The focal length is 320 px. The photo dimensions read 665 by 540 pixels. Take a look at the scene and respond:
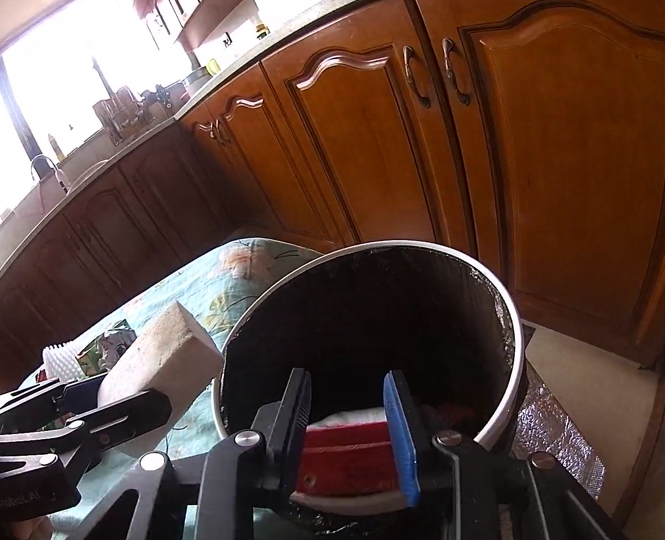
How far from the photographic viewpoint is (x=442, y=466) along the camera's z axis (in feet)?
0.224

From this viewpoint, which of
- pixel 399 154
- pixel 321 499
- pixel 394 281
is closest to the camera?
pixel 321 499

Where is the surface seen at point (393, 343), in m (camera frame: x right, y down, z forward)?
(0.053, 0.063, 0.269)

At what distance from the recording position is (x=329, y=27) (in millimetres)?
448

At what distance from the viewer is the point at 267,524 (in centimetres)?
14.3

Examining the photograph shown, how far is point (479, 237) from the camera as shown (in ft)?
1.861

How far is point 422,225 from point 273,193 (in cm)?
58.7

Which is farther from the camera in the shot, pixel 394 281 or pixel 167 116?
pixel 167 116

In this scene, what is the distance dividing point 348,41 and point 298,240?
0.807 m

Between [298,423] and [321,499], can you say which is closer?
[298,423]

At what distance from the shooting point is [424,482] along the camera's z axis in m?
0.064

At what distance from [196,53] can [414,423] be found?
228.9 cm

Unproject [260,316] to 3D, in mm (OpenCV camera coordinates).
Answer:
(-56, 35, 240)

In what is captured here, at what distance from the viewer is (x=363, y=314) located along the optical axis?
10.53 inches

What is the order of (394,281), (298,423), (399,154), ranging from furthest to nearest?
(399,154)
(394,281)
(298,423)

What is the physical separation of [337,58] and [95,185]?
3.944 feet

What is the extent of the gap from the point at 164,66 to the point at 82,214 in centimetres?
109.2

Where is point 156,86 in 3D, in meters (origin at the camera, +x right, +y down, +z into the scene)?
(-0.962, -1.021, 1.343)

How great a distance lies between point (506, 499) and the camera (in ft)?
0.189

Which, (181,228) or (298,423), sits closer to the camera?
(298,423)

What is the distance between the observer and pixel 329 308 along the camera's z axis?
26.5cm

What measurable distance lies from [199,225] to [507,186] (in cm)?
137.4

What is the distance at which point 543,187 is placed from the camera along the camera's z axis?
398 mm
